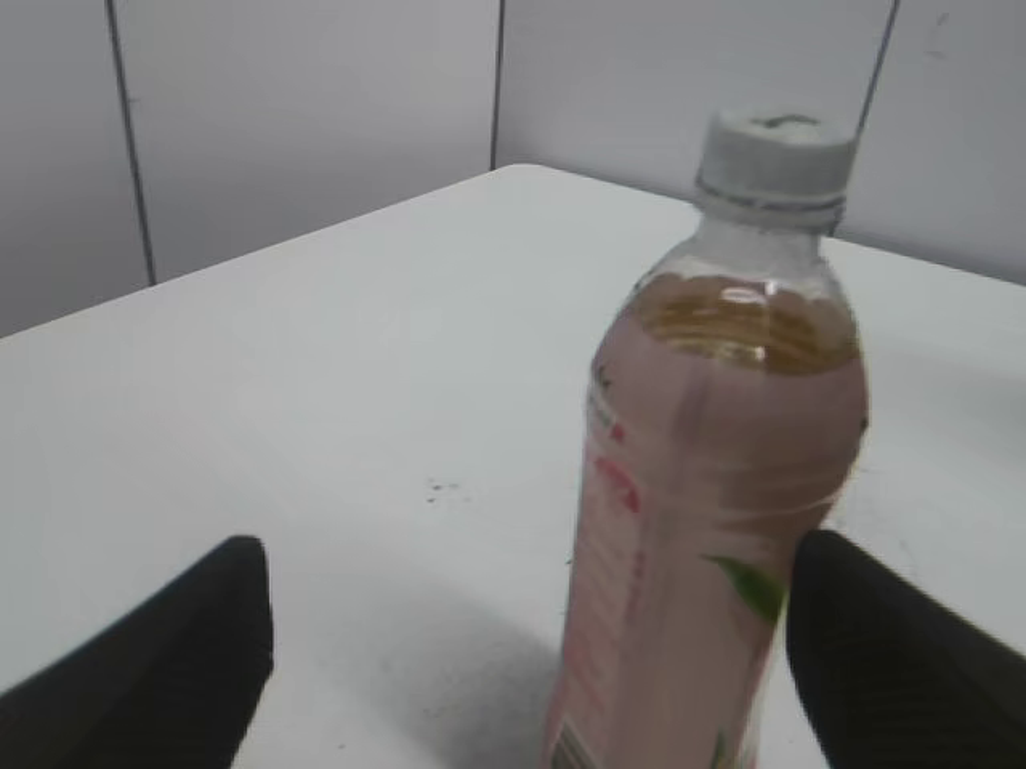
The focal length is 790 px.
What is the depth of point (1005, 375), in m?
0.516
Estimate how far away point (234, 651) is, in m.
0.096
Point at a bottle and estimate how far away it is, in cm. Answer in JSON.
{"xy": [728, 388], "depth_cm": 15.2}
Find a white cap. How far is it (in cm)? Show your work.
Pixel: (775, 167)
Endpoints: (704, 151), (846, 182)
Size in pixels = √((846 − 704)² + (182 − 151)²) = 145 px
True size ≈ 2.7 cm
Distance from the camera = focal length × true size / size in pixels = 790 × 2.7 / 145 = 14.7 cm
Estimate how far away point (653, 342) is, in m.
0.162
